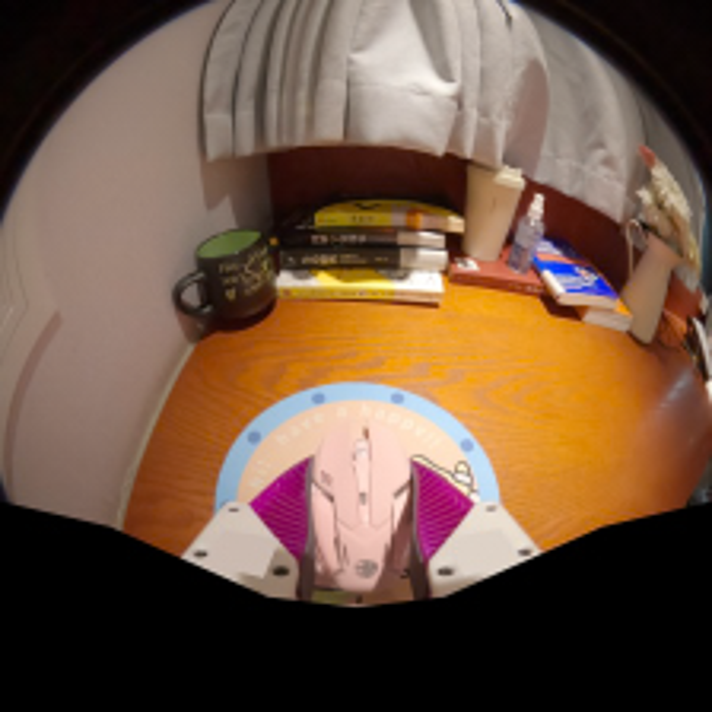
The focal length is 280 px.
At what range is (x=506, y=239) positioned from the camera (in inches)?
17.51

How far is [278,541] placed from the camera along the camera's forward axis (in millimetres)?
76

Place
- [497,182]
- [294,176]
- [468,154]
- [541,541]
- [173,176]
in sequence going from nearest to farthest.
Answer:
[541,541]
[173,176]
[468,154]
[497,182]
[294,176]

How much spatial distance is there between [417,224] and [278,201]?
0.288 metres

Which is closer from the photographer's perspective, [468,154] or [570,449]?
[570,449]

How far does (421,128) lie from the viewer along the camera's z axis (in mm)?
185

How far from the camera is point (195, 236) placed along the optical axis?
0.266 m

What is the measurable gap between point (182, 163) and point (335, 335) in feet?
0.892

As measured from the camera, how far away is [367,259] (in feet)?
1.117

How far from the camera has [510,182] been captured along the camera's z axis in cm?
27.8

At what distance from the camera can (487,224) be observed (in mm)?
342

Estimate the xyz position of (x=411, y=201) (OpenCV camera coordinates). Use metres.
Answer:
(0.087, -0.242, 0.386)

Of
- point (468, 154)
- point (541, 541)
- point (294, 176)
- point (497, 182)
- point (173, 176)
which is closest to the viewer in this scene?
point (541, 541)

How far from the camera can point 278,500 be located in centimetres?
10.4

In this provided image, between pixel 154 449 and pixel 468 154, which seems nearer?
pixel 154 449

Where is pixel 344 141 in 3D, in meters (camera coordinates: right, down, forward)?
(-0.012, -0.219, 0.222)

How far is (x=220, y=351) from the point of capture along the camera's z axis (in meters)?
0.286

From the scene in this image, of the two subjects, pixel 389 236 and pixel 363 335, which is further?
pixel 389 236

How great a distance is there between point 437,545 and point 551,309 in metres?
0.410

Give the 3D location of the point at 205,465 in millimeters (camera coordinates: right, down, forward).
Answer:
(-127, 93, 195)

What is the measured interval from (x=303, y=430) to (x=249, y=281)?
0.542 ft

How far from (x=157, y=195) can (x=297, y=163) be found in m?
0.299

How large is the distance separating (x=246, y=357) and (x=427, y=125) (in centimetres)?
29.8
